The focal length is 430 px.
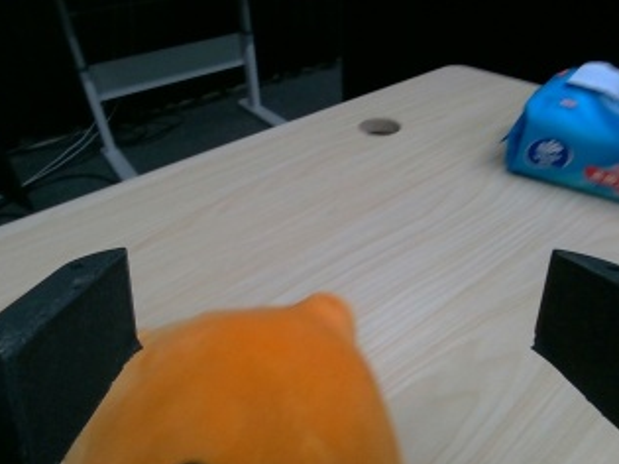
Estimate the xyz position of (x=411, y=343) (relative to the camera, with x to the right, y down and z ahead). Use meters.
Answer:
(0.064, 0.070, 0.271)

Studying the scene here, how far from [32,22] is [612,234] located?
2283mm

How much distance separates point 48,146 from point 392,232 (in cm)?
228.8

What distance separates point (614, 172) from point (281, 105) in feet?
6.952

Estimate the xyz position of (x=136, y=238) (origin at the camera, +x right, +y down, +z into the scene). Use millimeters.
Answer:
(-149, 6, 363)

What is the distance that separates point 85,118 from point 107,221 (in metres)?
2.096

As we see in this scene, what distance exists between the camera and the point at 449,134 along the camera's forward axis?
485mm

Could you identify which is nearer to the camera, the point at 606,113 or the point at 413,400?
the point at 413,400

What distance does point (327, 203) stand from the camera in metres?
0.391

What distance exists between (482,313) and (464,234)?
83 millimetres

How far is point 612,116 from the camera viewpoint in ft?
1.177

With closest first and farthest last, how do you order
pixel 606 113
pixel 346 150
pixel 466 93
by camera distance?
pixel 606 113 < pixel 346 150 < pixel 466 93

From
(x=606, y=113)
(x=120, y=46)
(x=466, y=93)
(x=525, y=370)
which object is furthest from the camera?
(x=120, y=46)

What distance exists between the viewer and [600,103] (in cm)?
36.8

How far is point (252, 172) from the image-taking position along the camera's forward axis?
1.443ft

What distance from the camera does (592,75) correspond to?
0.385m

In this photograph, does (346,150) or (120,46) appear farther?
(120,46)

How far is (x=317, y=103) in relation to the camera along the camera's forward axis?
2.337m

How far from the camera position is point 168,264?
1.100 feet

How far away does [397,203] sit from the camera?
387mm

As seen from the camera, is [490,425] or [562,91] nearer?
[490,425]

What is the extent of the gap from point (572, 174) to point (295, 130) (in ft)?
0.948

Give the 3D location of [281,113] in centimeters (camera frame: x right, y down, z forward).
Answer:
(-14.8, -62.8, 225.6)
